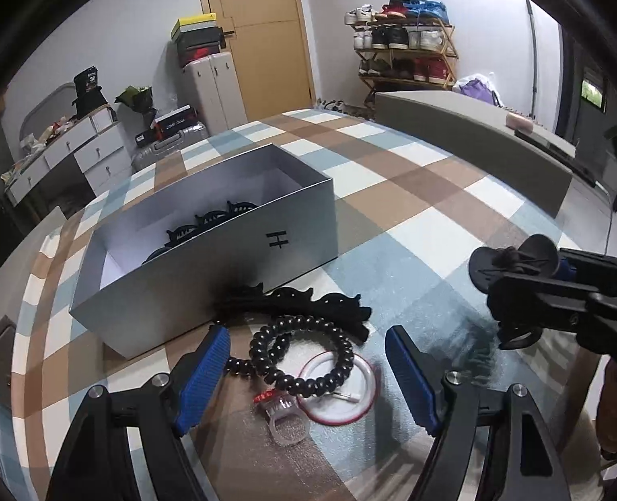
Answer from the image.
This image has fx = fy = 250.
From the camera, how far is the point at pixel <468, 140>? 32.5 centimeters
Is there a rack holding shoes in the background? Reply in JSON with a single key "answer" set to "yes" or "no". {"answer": "yes"}
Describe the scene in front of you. My gripper is open over a table with a checked cloth, close to a small pile of hair accessories that includes a beaded black loop and a dark scalloped piece. An open-topped box with more dark items inside stands just behind them, and another robot gripper reaches in from the right. Further back in the room are a shoe rack, a wooden door, and some drawers and cabinets.
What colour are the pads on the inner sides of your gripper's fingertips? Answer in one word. Blue
